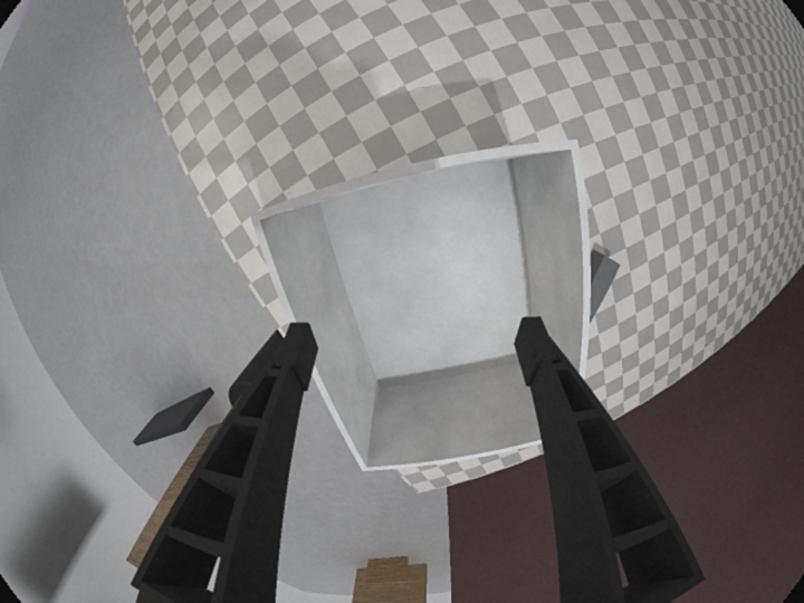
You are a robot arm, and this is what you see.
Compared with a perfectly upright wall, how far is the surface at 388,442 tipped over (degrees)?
0°
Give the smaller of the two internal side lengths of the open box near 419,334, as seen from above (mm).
186mm
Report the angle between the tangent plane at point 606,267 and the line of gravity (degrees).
89°
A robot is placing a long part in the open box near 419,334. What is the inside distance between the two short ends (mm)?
222mm
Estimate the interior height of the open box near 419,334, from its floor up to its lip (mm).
118mm
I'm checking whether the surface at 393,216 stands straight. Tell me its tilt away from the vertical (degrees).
90°
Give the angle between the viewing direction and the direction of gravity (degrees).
23°
